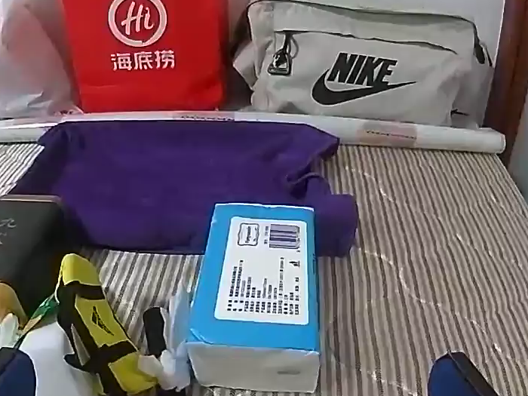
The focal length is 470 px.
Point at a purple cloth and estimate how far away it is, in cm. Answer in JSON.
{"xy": [140, 185], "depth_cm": 54.1}
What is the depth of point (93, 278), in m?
0.329
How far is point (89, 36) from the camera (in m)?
0.624
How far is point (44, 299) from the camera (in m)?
0.390
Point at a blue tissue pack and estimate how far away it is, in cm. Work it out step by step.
Position in the image: (253, 314)
Edge pixels: (193, 297), (317, 297)
Apparent size = 317 − 193 = 124 px
Physical size ≈ 8.9 cm
Depth = focal length × physical size / apparent size = 470 × 8.9 / 124 = 33.7 cm
